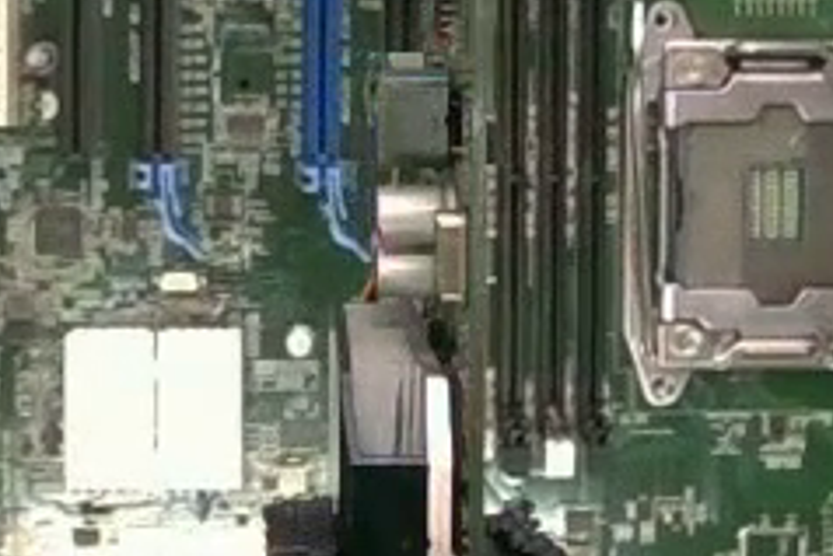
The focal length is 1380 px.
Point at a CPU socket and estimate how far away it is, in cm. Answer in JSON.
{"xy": [768, 145], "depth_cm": 34.9}
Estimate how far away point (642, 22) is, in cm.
34.9
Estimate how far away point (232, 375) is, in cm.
34.7
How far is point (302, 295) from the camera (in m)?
0.35
